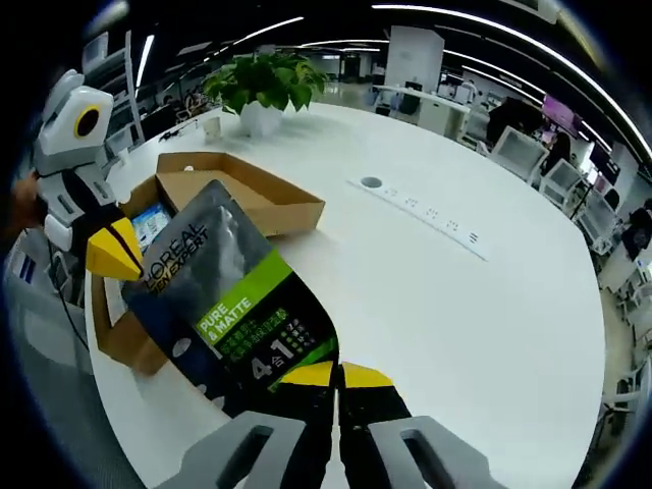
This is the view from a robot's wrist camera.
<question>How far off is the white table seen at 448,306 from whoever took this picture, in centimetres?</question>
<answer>I'd estimate 23.1cm.</answer>
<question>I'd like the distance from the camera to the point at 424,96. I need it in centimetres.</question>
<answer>The camera is 210.2cm from the point at 424,96.</answer>
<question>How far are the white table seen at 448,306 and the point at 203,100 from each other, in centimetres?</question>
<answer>Looks like 602.7cm.</answer>
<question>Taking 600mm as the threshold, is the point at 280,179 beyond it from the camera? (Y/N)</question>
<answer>N</answer>
